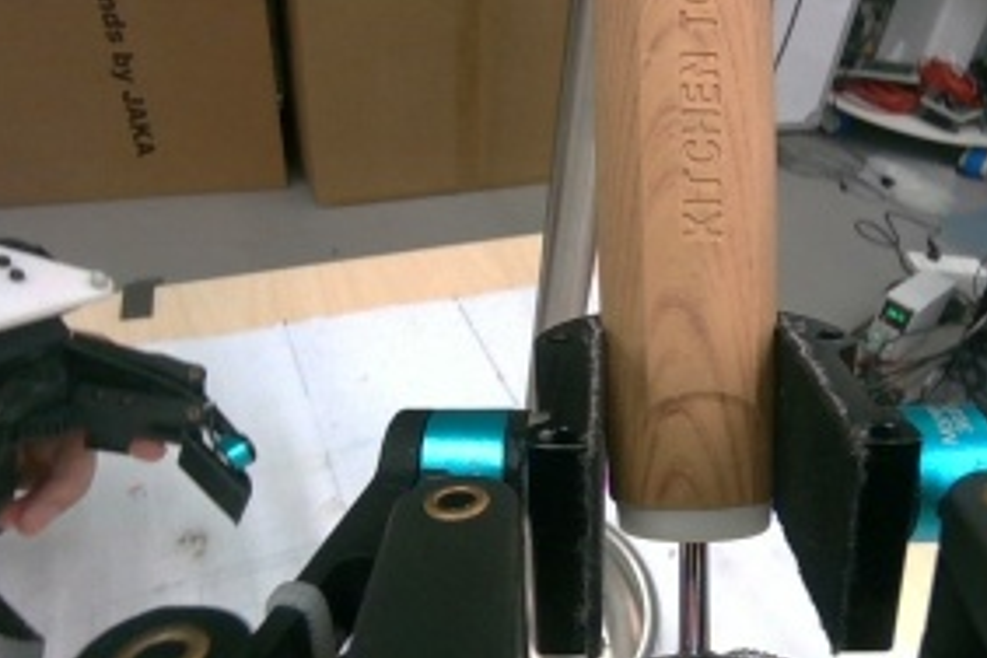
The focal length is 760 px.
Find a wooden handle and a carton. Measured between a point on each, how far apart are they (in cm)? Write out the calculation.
Wooden handle: at (684, 141), depth ≈ 9.7 cm
Carton: at (92, 29), depth ≈ 154.5 cm
Gap across the image ≈ 123.9 cm
Depth gap = 154.5 − 9.7 = 144.8 cm
Total distance = √(gap across the image² + depth gap²) = √(123.9² + 144.8²) = 190.6 cm
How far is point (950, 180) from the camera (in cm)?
258.6
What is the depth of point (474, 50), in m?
1.793
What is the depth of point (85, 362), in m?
0.314
